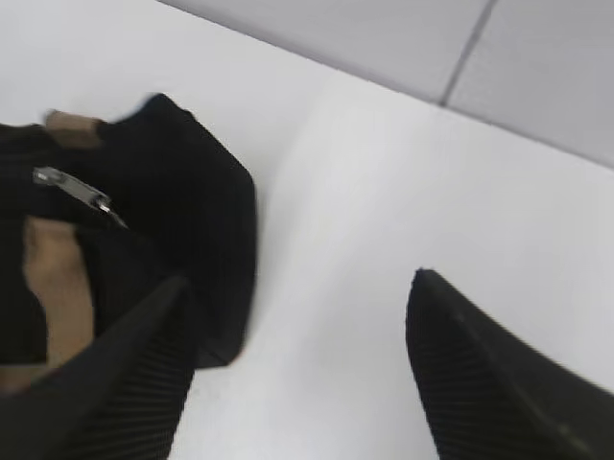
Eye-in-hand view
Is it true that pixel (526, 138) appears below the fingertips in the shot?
no
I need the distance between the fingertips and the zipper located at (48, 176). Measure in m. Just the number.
0.153
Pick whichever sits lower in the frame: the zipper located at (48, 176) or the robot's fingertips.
the robot's fingertips
